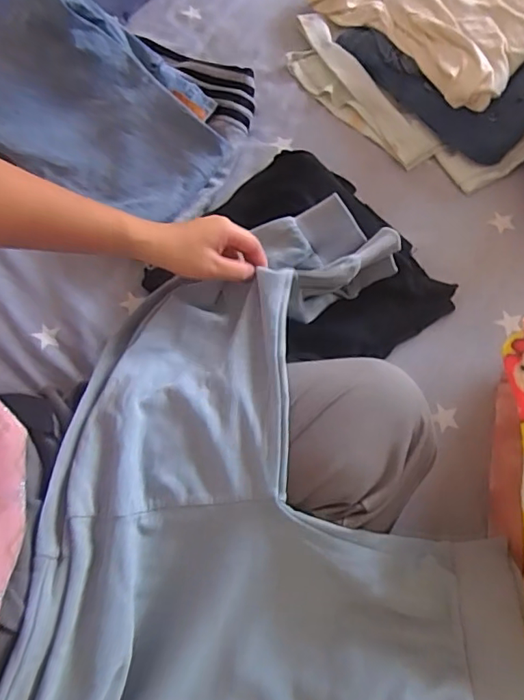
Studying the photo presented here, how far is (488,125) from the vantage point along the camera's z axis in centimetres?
62.3

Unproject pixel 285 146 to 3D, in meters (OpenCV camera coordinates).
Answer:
(0.033, -0.270, 0.689)

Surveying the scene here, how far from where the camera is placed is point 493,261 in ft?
2.032

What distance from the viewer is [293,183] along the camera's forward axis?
0.639m

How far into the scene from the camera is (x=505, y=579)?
0.446m

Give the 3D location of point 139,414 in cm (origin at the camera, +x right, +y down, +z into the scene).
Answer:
(-10.3, 5.4, 46.4)

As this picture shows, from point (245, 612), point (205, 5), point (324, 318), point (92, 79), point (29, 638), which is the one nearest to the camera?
point (29, 638)

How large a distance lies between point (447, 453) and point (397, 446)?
0.164 metres

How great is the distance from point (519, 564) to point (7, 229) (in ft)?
1.731

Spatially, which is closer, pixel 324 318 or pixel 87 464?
pixel 87 464

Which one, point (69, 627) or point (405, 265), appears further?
point (405, 265)

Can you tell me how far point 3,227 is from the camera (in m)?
0.449

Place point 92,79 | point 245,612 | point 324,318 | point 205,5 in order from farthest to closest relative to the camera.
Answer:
point 205,5 > point 92,79 > point 324,318 > point 245,612

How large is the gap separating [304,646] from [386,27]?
2.367ft

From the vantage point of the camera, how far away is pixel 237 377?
0.461 m

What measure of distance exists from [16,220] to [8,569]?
266 millimetres

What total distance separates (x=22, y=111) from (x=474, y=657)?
75.1cm

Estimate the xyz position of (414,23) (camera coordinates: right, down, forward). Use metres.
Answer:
(0.197, -0.419, 0.647)

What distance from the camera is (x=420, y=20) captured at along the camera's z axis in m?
0.642

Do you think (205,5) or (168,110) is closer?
(168,110)

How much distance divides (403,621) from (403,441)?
15.0 centimetres

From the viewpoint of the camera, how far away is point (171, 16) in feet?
2.553

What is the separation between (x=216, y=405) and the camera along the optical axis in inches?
18.11
